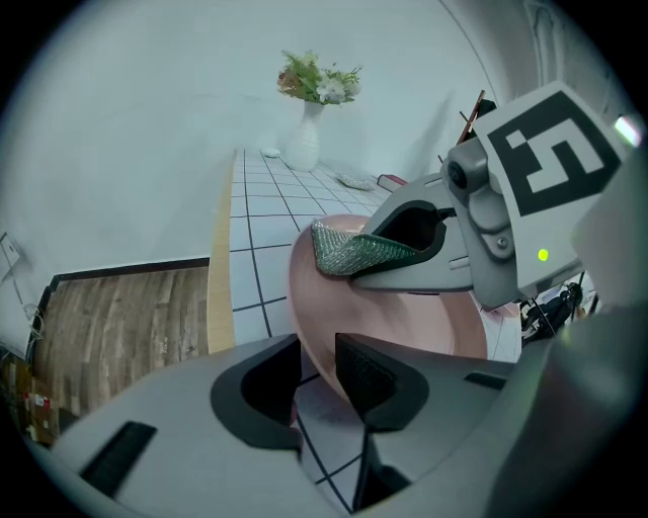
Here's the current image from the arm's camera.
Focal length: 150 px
Of pixel (398,266) and pixel (341,149), the more remote from the camera is pixel (341,149).
Of pixel (457,197) and the plate at (405,325), the more remote from the camera is the plate at (405,325).
Of pixel (458,271) and pixel (249,285), the more remote from the camera is pixel (249,285).
Of pixel (332,329) and pixel (323,169), the more remote from the camera is pixel (323,169).
